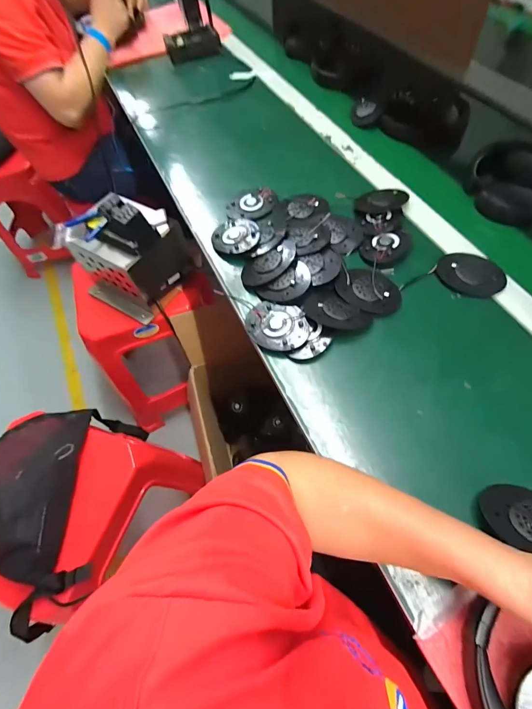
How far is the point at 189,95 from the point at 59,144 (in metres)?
0.38

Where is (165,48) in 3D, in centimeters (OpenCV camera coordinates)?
(-23.8, -73.6, 84.2)

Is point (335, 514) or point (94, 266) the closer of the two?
point (335, 514)

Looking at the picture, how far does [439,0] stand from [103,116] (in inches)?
30.79

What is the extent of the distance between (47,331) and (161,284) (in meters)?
1.14

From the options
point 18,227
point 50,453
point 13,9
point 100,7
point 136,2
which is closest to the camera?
point 50,453

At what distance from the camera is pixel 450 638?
26.5 centimetres

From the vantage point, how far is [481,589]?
21.9 centimetres

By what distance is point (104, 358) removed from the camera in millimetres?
850

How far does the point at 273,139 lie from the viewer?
68.7 centimetres

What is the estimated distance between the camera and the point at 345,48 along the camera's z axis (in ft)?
2.57

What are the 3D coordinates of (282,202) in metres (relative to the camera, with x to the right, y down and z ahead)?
(0.030, -0.245, 0.549)

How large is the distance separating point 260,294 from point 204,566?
345mm

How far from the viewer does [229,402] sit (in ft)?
3.59

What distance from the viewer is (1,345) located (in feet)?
4.91

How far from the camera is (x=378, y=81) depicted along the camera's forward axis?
2.626 ft

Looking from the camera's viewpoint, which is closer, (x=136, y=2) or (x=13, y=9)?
(x=13, y=9)

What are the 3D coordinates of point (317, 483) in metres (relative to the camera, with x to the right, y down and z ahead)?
(0.046, 0.111, 0.289)

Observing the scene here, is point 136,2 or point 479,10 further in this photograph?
point 136,2

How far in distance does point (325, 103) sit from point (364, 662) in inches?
34.00

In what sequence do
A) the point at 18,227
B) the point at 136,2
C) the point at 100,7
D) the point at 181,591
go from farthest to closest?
the point at 18,227 → the point at 136,2 → the point at 100,7 → the point at 181,591

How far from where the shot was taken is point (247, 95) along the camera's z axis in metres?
0.73

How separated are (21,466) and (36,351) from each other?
1186 millimetres
